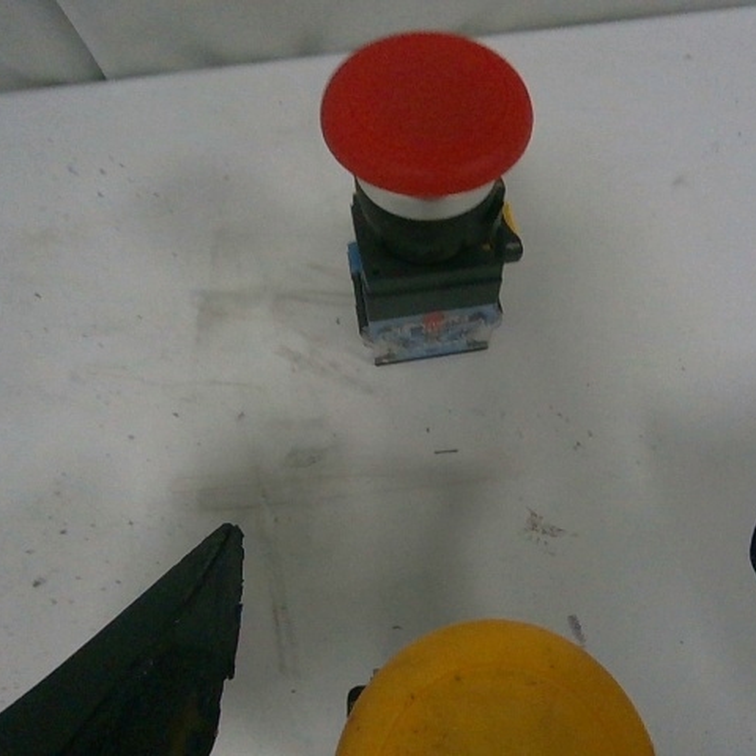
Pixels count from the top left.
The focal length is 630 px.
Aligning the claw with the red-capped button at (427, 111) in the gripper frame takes one centimetre left and six centimetres up.
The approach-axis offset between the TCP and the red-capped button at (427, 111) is four centimetres.
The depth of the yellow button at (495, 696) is seven centimetres.
